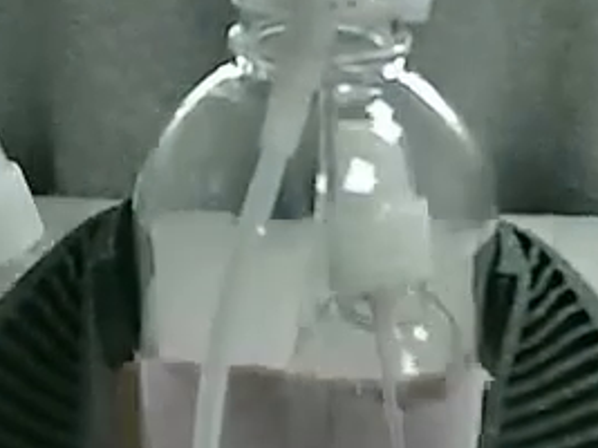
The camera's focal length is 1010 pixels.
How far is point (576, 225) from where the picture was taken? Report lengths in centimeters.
~47.6 cm

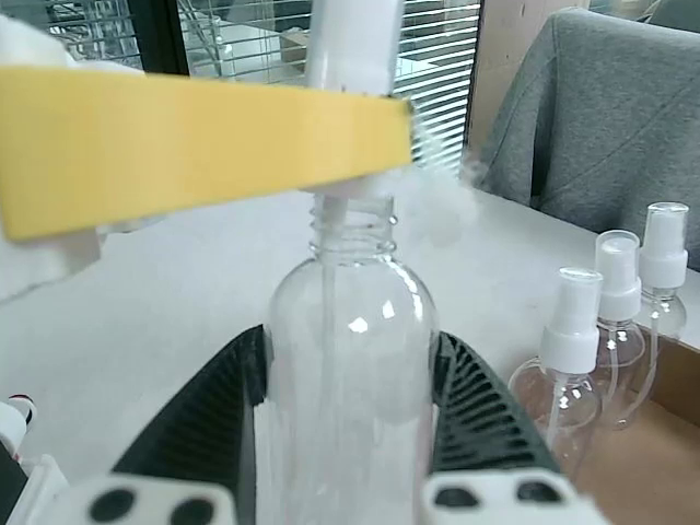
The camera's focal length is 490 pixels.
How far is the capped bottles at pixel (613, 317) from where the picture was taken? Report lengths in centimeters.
~24.8 cm

